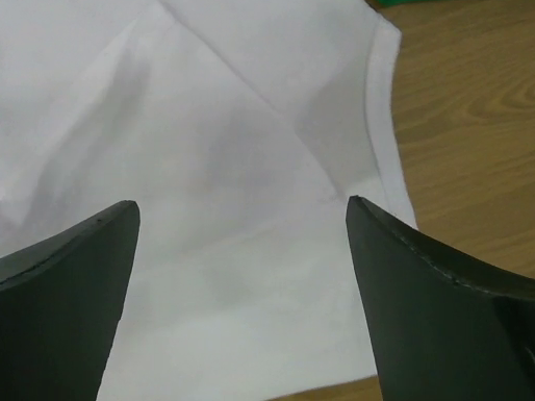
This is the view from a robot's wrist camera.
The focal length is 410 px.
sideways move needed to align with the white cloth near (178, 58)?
left 3.5 cm
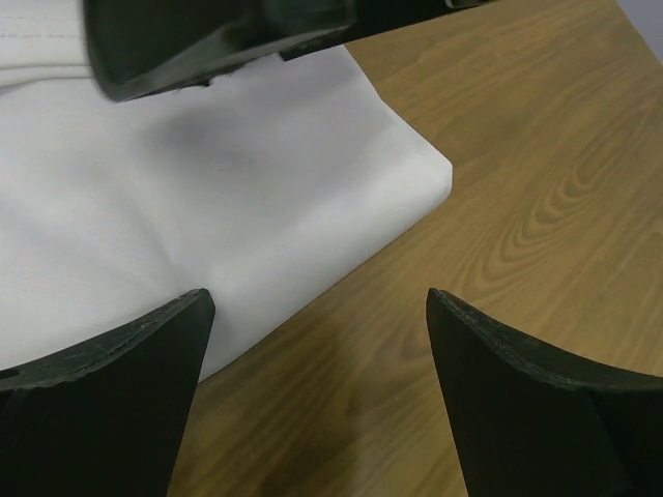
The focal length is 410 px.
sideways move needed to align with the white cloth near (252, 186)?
left 2.8 cm
